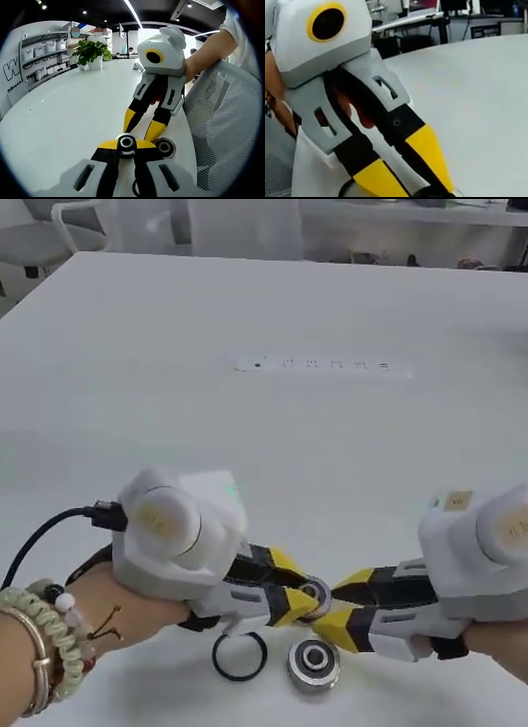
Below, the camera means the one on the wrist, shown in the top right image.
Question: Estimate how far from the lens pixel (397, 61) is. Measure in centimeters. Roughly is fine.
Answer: That's 56 cm.

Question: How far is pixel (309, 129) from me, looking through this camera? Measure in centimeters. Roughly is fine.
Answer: Looks like 12 cm.

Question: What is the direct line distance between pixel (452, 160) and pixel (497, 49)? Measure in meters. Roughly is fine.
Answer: Straight line: 0.48 m.

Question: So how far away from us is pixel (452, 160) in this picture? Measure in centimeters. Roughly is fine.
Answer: I'd estimate 17 cm.

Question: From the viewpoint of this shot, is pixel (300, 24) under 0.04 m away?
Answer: no

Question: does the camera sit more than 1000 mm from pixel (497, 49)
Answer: no

